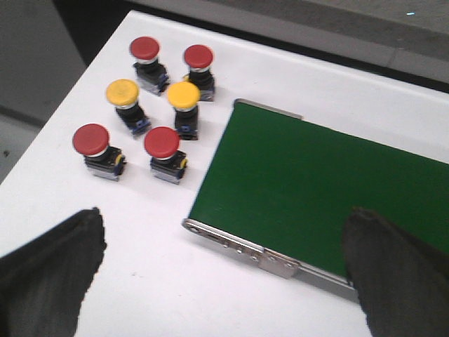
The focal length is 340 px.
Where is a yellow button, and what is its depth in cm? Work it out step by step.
Pixel: (122, 91)
Edges: (106, 92), (138, 92)
Size in the image = 138 - 106 = 32 px
True size ≈ 3.6 cm
Distance from the camera = focal length * true size / size in the image = 340 * 3.6 / 32 = 38.2 cm
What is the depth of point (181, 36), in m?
0.54
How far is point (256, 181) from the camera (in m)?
0.35
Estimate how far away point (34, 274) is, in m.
0.07
